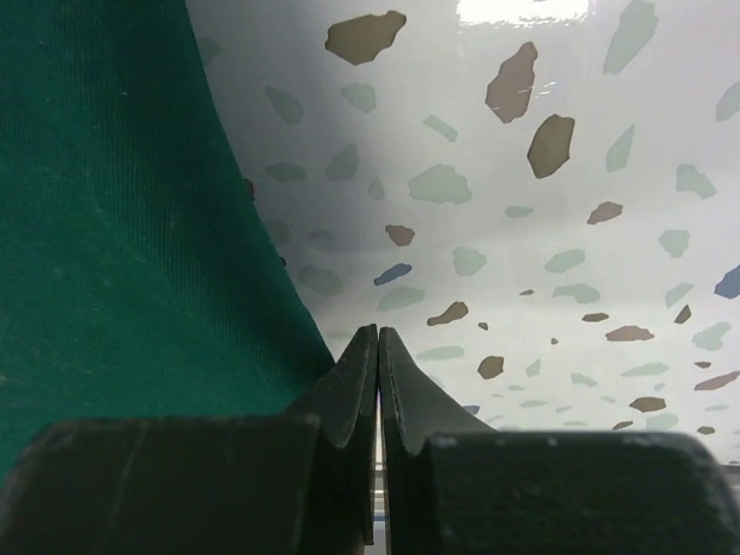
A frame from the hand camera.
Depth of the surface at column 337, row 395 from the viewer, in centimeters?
Somewhere near 9.2 centimeters.
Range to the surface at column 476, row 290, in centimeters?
The surface at column 476, row 290 sits about 18.2 centimeters away.
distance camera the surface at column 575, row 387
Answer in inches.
That's 9.3 inches.
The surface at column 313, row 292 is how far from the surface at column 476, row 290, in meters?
Best guess: 0.063 meters.
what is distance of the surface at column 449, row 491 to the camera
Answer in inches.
Estimated at 1.2 inches.
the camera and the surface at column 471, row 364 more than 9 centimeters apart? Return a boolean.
true
